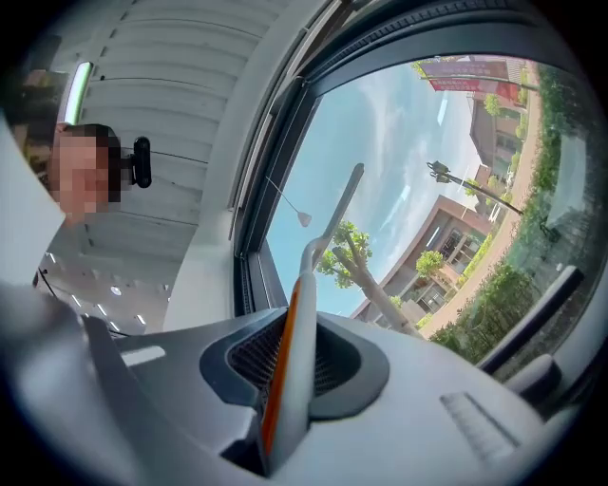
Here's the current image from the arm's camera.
- Does the gap between the lens and the spot at pixel (x=181, y=272) exceed 0.8m?
A. No
B. Yes
- A. No
- How far back from the lens is the spot at pixel (x=298, y=134)?
A. 0.47m
B. 0.98m
C. 0.68m
D. 1.42m
- A. 0.47m
- I'm trying to figure out if the spot at pixel (x=208, y=184) or the spot at pixel (x=366, y=334) is closer to the camera. Which?
A. the spot at pixel (x=366, y=334)
B. the spot at pixel (x=208, y=184)
- A. the spot at pixel (x=366, y=334)
- Where along the depth axis is the spot at pixel (x=250, y=359), counting from the camera?
A. 0.06m
B. 0.03m
C. 0.02m
D. 0.01m
- A. 0.06m
- Say whether the spot at pixel (x=179, y=238) sits closer to the lens than the spot at pixel (x=240, y=214) does.
A. Yes
B. No
- B. No
